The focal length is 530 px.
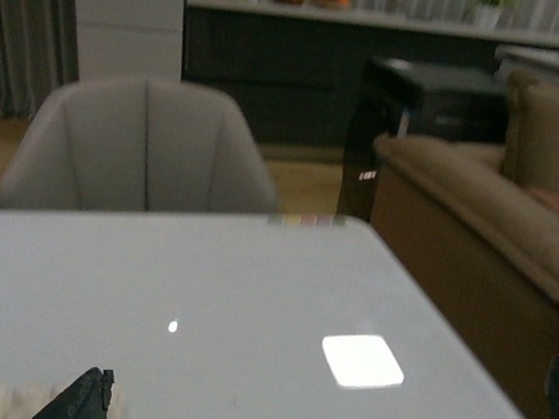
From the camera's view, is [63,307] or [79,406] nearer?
[79,406]

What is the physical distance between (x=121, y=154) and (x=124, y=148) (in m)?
0.013

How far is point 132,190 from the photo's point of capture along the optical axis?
972 mm

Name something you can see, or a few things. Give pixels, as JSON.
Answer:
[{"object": "black cabinet", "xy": [434, 129]}]

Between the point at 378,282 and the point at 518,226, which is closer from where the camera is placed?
the point at 378,282

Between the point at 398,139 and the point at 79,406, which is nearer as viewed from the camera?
the point at 79,406

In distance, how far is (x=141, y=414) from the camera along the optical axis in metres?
0.472

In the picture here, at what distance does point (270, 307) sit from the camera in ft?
2.172

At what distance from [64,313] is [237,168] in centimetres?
46.1

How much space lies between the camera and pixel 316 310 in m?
0.669

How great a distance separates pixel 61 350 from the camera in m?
0.538

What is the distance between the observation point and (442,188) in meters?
1.498

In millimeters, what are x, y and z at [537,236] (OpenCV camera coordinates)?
(569, 60, 1182)

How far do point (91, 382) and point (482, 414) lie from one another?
0.539 meters

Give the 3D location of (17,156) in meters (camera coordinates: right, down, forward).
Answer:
(-0.436, -0.089, 0.877)

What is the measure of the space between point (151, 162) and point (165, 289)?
0.370 meters

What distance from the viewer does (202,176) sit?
99.1 cm

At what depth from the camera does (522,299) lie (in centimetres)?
116.0
